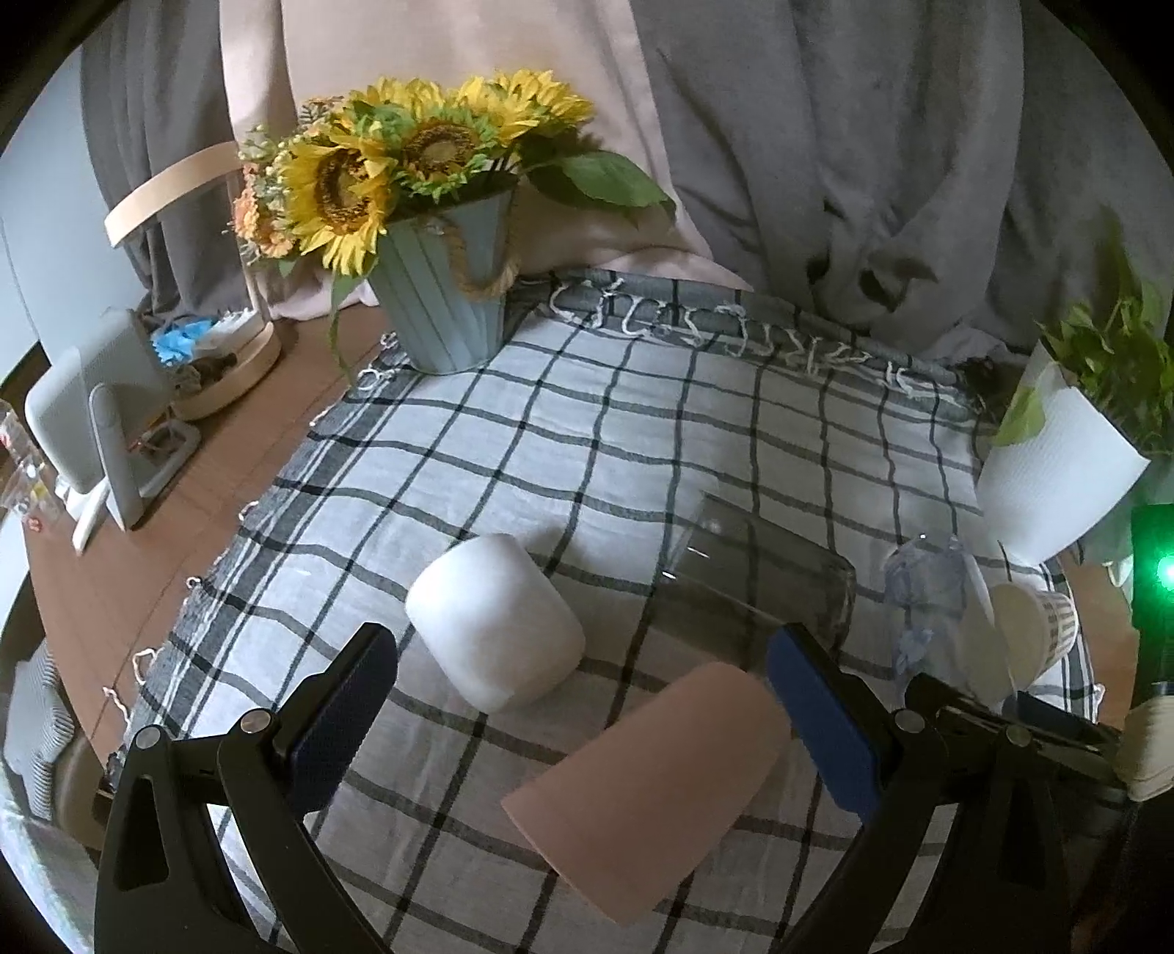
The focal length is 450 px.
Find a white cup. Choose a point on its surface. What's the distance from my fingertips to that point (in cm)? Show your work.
Where the fingertips would meet: pixel (580, 615), depth ≈ 13.1 cm
White cup: pixel (495, 624), depth ≈ 17.9 cm
Ahead = object depth − fingertip depth = 17.9 − 13.1 = 4.8 cm
Right of the fingertips ≈ -3.5 cm
Down from the fingertips ≈ 1.7 cm
Total distance = √(ahead² + right² + down²) = √(4.8² + (-3.5)² + 1.7²) = 6.2 cm
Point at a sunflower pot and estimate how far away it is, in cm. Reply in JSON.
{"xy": [442, 273], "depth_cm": 30.3}
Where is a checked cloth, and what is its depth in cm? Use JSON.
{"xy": [633, 395], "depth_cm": 36.0}
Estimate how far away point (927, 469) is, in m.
0.307
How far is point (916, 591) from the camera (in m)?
0.238
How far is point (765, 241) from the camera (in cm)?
34.1
